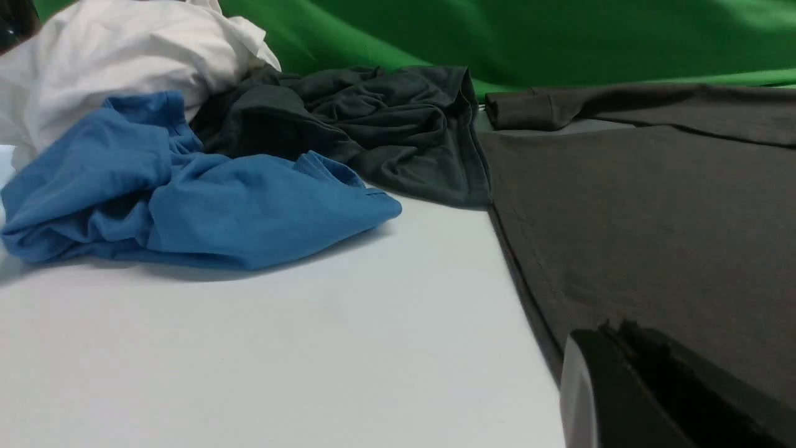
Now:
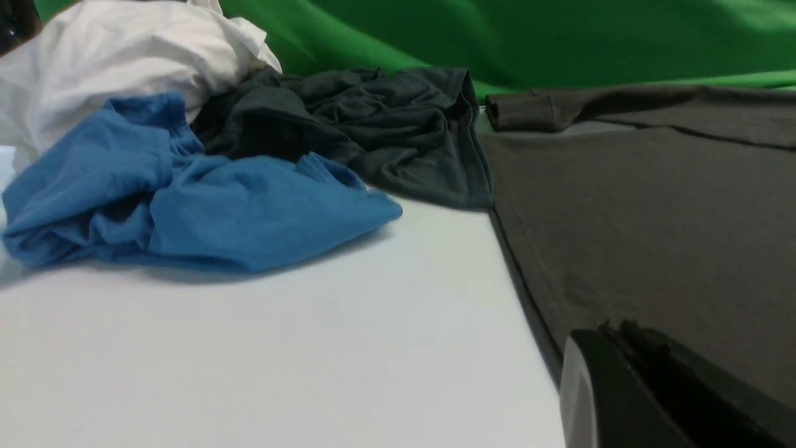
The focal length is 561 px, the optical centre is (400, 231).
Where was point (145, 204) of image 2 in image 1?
[144, 201]
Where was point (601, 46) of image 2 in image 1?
[600, 45]
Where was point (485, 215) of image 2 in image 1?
[484, 213]
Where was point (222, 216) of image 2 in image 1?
[222, 213]
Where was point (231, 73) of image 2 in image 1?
[230, 72]
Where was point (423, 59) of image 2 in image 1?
[423, 58]
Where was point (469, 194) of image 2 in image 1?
[468, 192]
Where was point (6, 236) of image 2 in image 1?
[4, 234]
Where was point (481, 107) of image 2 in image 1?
[481, 106]
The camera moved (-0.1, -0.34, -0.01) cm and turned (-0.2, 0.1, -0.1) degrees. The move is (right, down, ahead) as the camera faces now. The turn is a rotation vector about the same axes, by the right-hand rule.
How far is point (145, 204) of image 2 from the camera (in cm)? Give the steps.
In image 1: (144, 201)
Lens distortion: small
Without the rotation = (144, 201) rotated by (0.2, -0.1, 0.1) degrees = (143, 199)
Shift in y = 199 - 204 = -5 px, too small to triangulate
Estimated depth: about 40.3 cm
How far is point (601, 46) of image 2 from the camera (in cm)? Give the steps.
In image 1: (600, 45)
Lens distortion: small
Without the rotation = (600, 45) rotated by (0.2, -0.1, 0.1) degrees = (599, 43)
Shift in y = 43 - 46 = -3 px, too small to triangulate
Estimated depth: about 63.7 cm
